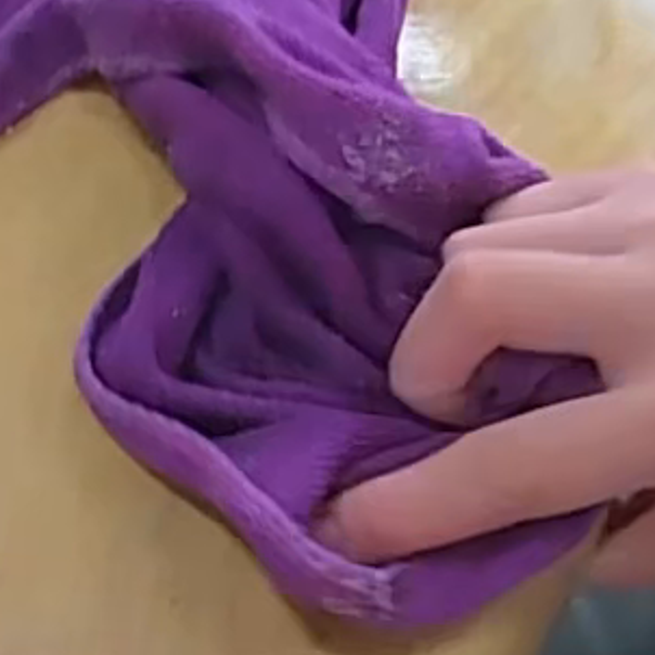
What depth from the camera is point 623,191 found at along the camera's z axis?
26.6cm

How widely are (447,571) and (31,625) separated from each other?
0.250 ft

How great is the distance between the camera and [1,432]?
0.816ft

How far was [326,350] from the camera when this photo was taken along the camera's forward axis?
0.255 m

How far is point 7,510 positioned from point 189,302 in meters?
0.055

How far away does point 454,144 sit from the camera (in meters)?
0.266

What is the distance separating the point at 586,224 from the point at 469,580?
7.5 centimetres

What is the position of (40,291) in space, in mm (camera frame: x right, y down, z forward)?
(-64, -8, 273)

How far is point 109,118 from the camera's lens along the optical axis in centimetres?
30.0

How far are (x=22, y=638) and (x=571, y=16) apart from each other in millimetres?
230

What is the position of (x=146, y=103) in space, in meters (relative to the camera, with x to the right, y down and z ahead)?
(-0.041, -0.051, 0.277)

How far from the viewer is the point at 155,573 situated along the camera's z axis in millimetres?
235

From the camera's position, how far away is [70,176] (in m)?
0.291

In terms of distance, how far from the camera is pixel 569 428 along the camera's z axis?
0.236 meters

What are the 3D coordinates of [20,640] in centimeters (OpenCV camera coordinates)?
(-5.6, 5.7, 22.5)

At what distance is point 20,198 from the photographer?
0.285 metres

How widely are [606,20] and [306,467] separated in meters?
0.182
